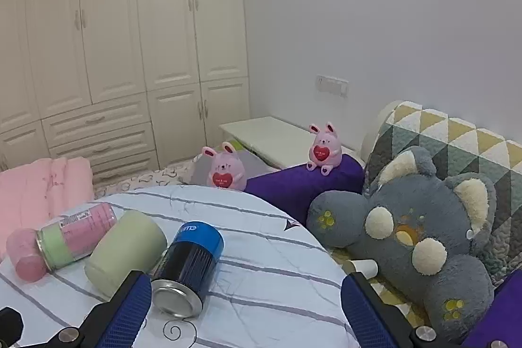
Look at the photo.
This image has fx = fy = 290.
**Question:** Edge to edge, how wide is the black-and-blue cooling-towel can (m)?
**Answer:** 0.057 m.

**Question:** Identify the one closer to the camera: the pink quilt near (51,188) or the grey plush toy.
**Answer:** The grey plush toy.

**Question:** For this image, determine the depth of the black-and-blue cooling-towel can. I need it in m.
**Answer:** 0.298 m.

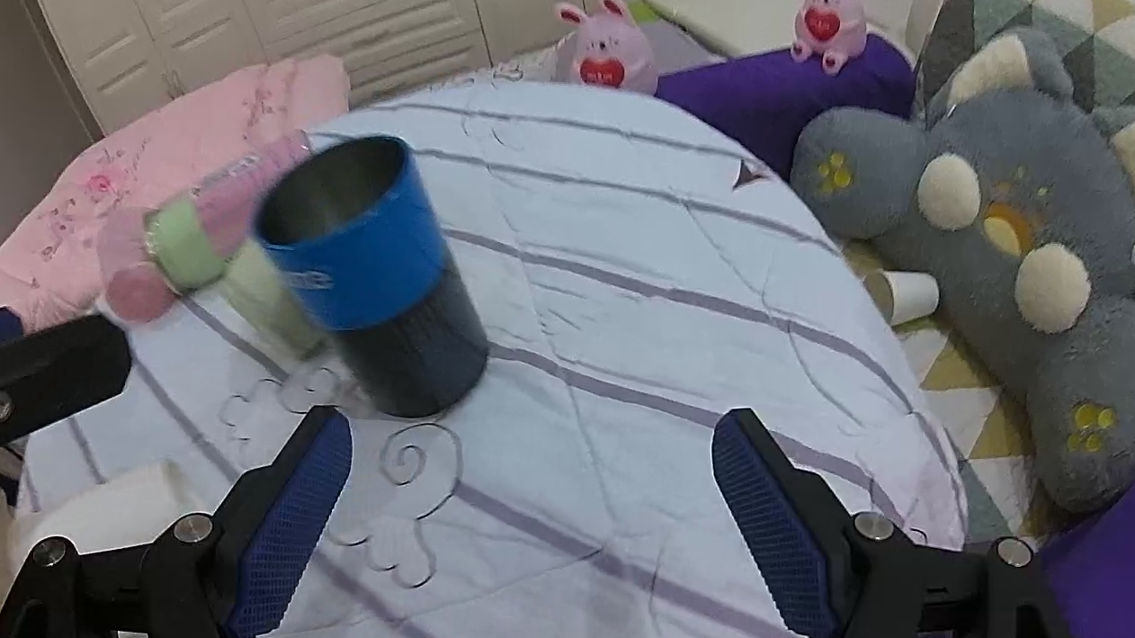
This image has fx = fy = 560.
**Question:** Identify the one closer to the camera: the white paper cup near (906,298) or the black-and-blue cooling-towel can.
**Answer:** The black-and-blue cooling-towel can.

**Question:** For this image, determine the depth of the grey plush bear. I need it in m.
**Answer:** 0.465 m.

